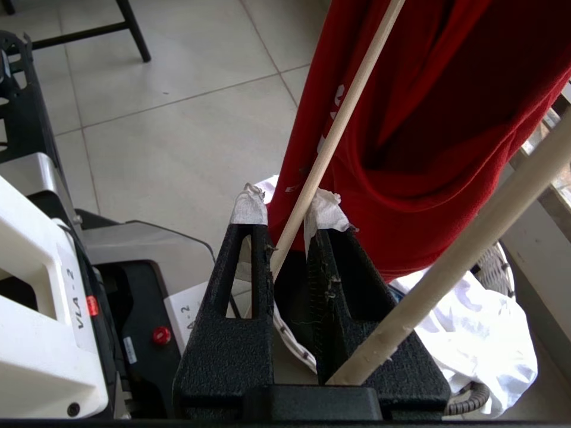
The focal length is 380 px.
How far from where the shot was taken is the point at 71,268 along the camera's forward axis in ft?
1.19

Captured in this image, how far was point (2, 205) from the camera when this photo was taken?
0.856 feet

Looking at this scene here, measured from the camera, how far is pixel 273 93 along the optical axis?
1.17 meters

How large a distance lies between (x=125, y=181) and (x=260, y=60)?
57.9 centimetres

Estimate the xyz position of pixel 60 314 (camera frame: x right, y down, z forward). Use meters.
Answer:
(-0.192, 0.086, 0.313)

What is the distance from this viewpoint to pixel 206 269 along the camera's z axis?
64.4 centimetres

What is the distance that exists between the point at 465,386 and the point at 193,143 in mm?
865

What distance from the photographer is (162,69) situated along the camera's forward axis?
1.21 metres

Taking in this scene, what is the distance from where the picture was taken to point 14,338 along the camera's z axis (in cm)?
21.8

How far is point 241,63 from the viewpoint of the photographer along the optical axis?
4.026 feet

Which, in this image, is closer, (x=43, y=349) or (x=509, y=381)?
(x=43, y=349)

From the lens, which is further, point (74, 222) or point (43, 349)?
point (74, 222)

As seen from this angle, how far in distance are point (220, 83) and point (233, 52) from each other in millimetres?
146

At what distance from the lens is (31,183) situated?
39.6 cm

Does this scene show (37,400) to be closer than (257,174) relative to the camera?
Yes

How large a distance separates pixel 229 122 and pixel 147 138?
0.792 feet

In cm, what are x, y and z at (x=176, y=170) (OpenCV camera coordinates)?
(-29.7, -12.0, 103.2)
